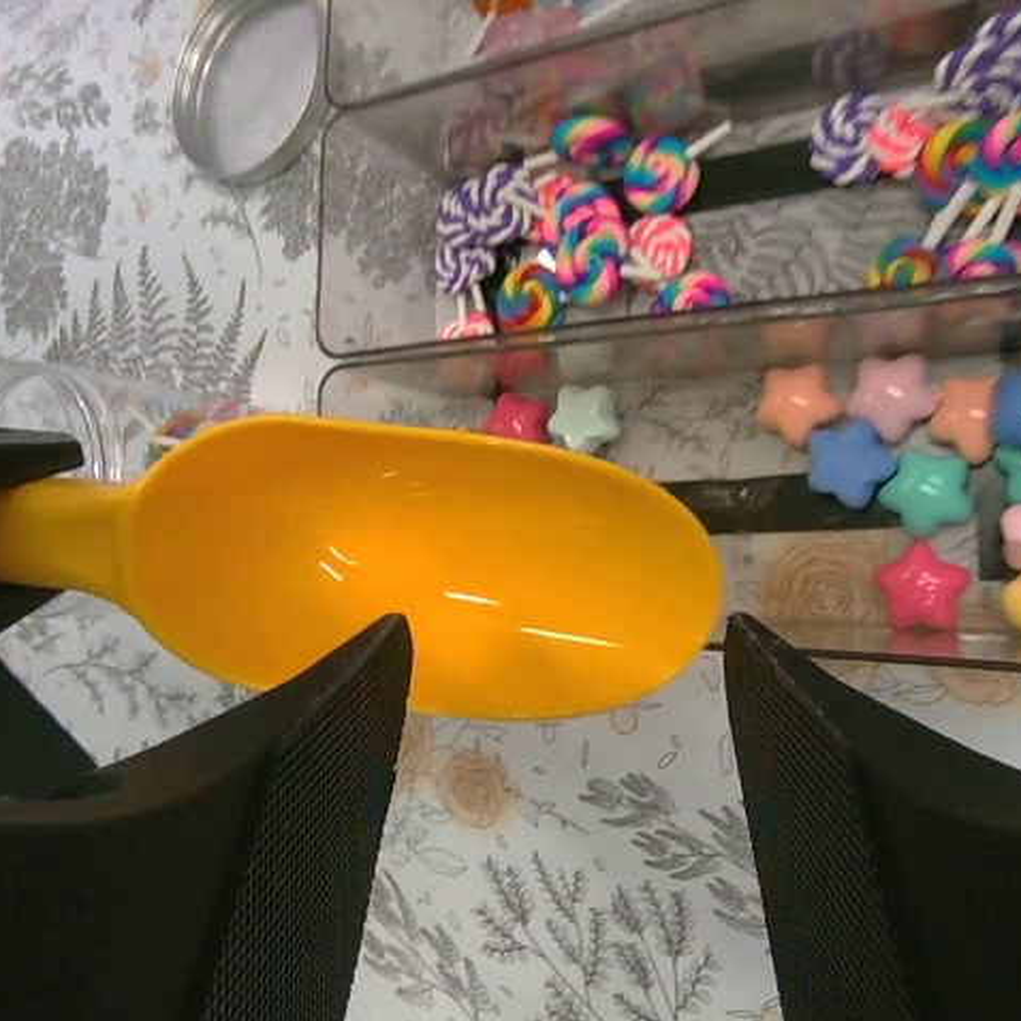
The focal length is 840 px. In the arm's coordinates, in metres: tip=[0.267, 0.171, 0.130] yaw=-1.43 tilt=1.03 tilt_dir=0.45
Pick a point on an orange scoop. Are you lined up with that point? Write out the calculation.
Orange scoop: at (423, 567)
Going straight down, the gripper lands at: (625, 624)
Offset right in the image: about -0.043 m
Offset up in the image: about 0.012 m
Image right, in the arm's axes = (cos(yaw), sin(yaw)) = (cos(-1.43), sin(-1.43)) = (0.140, -0.990)
Image up, in the arm's axes = (-sin(yaw), cos(yaw)) = (0.990, 0.140)
Move = offset right * image right + offset up * image up = -0.043 * (0.140, -0.990) + 0.012 * (0.990, 0.140) = (0.006, 0.044) m
Goal = tip + move = (0.267, 0.171) + (0.006, 0.044) = (0.273, 0.215) m
Length of the move = sqrt(0.006^2 + 0.044^2) = 0.044 m
Lined up (within 0.02 m)? 0.044 >= 0.02, so no
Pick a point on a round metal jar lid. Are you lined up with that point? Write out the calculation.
Round metal jar lid: at (253, 75)
Going straight down, the gripper lands at: (625, 624)
Offset right in the image: about -0.214 m
Offset up in the image: about 0.232 m
Image right, in the arm's axes = (cos(yaw), sin(yaw)) = (cos(-1.43), sin(-1.43)) = (0.140, -0.990)
Image up, in the arm's axes = (-sin(yaw), cos(yaw)) = (0.990, 0.140)
Move = offset right * image right + offset up * image up = -0.214 * (0.140, -0.990) + 0.232 * (0.990, 0.140) = (0.200, 0.244) m
Goal = tip + move = (0.267, 0.171) + (0.200, 0.244) = (0.467, 0.415) m
Length of the move = sqrt(0.200^2 + 0.244^2) = 0.315 m
Lined up (within 0.02 m)? 0.315 >= 0.02, so no
